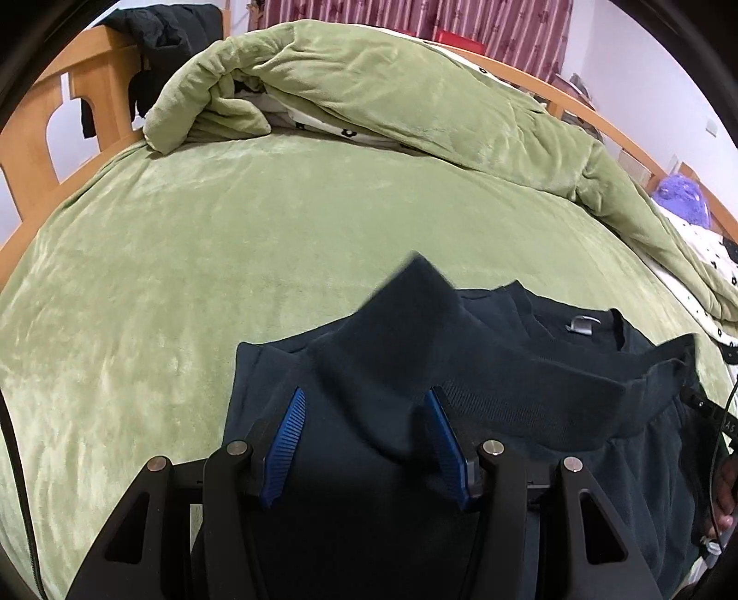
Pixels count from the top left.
What is the depth value of the point at (512, 201)? Report lengths in millimetres. Digits only. Answer: 365
What's the distance from my viewpoint to the point at (482, 140)? Report lengths in millimetres. Digits only. Answer: 406
What's the range from the camera to the point at (212, 424)? Report lengths in millimetres. Digits only. Answer: 143
Let me check the distance from the point at (125, 305) to the point at (431, 93). Report lengths in millimetres. Digits only. Answer: 553
Now find how far the point at (482, 140) is from the point at (512, 201). Report lengths in millimetres. Digits only. Answer: 152
Tell me if the point at (125, 305) is beyond 100 mm from the camera. Answer yes or no. Answer: Yes
Estimate depth: the point at (535, 176). Report lengths in millimetres. Digits only. Answer: 417
